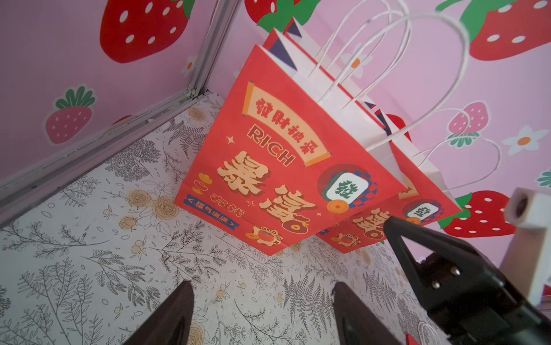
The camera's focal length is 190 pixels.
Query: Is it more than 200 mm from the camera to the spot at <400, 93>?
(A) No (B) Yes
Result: B
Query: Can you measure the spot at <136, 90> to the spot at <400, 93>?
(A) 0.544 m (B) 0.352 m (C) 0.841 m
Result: A
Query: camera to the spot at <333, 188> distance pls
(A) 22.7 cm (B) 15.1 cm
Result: A
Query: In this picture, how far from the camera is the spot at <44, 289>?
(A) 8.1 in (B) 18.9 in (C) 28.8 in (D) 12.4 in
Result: A
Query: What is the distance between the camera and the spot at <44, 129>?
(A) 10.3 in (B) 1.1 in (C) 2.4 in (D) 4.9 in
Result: A
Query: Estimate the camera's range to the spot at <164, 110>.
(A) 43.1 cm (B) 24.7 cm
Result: A
